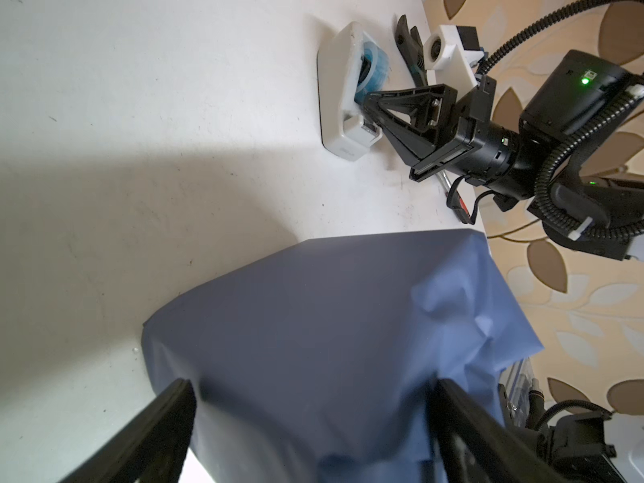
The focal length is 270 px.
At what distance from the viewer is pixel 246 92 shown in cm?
22.1

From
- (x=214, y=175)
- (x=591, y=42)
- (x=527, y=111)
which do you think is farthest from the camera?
(x=591, y=42)

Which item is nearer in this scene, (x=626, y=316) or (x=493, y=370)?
(x=493, y=370)

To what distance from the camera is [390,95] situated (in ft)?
0.876

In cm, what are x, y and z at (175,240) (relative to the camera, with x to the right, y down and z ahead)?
(-9.2, -0.1, 16.7)

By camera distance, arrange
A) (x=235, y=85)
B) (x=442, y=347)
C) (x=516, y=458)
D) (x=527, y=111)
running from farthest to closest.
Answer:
(x=527, y=111) → (x=235, y=85) → (x=442, y=347) → (x=516, y=458)

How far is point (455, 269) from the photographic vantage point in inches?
4.38

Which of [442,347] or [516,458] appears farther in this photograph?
[442,347]

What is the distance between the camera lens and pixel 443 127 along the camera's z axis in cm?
25.9

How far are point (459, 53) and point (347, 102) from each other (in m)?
0.125

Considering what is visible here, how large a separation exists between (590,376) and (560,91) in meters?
0.614

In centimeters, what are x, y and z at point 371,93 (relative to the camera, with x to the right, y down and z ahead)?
(4.8, -13.5, 26.3)

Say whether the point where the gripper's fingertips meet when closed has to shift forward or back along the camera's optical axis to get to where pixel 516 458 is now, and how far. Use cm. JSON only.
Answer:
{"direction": "back", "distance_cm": 3.3}

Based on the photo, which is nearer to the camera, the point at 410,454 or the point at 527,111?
the point at 410,454

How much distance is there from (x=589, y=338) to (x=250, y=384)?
0.754m

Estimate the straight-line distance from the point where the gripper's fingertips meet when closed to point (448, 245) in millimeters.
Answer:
83

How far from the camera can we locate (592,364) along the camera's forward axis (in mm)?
569

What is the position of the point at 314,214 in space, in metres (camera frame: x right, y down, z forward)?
(-0.008, -0.024, 0.251)

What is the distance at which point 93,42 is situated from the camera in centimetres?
15.3

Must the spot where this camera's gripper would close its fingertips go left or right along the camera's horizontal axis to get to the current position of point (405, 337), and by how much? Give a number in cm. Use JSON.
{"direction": "right", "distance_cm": 3.0}

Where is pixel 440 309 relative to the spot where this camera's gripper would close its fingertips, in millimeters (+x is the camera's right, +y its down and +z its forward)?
(46, -28, 5)

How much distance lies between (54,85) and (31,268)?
0.298 ft

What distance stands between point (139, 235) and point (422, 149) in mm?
244

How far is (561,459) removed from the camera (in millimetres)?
320

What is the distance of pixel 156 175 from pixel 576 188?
342 mm

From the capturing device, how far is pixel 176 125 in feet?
0.585

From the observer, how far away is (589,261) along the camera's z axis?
0.536 metres
